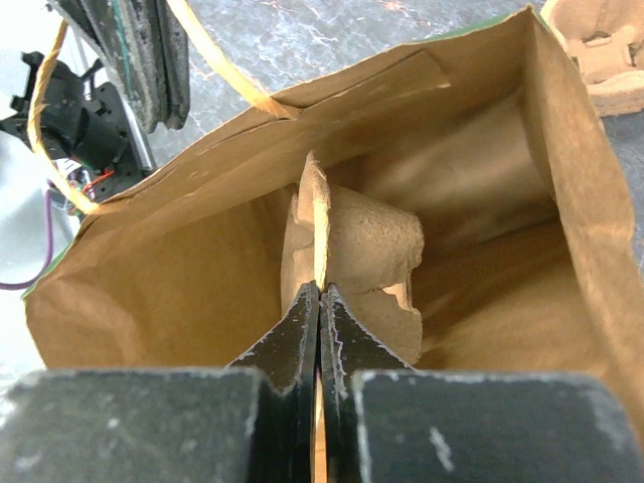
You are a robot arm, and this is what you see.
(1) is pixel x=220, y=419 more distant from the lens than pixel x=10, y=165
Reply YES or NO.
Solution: NO
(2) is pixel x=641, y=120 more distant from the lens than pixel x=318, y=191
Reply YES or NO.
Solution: YES
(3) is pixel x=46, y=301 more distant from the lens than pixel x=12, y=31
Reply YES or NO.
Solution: NO
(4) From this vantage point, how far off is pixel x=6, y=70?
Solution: Roughly 39.1 cm.
